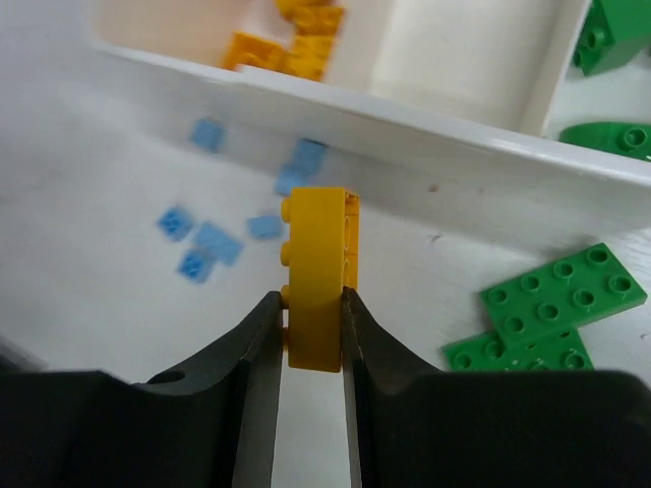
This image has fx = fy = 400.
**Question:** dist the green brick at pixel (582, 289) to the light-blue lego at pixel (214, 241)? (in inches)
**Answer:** ~7.8 in

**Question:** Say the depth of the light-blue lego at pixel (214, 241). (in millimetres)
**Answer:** ~245 mm

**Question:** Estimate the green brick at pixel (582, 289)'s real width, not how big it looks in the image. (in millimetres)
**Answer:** ~32 mm

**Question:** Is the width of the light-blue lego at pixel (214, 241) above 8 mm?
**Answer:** Yes

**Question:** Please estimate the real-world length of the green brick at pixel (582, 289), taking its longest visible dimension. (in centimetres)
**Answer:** ~6.3 cm

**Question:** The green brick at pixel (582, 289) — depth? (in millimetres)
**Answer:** ~180 mm

